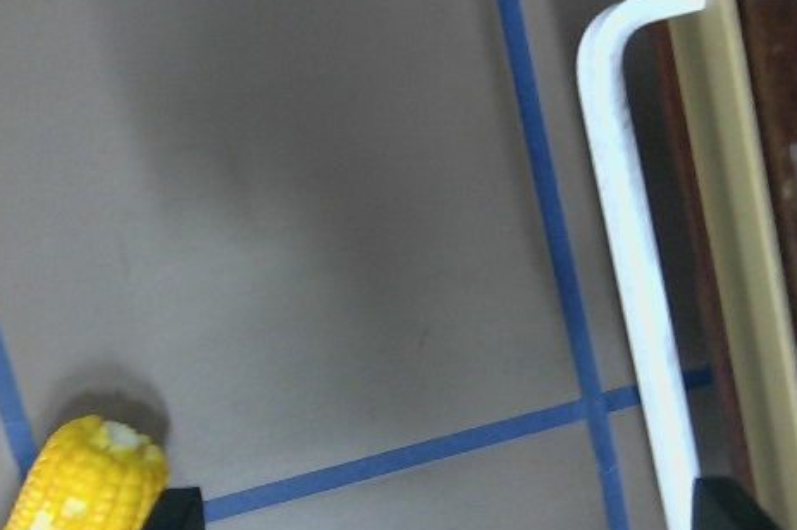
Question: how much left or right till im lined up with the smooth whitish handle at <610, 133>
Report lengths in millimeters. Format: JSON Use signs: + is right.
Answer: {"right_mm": 58}

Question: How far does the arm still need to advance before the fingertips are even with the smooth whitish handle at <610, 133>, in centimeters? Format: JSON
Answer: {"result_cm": 9.4}

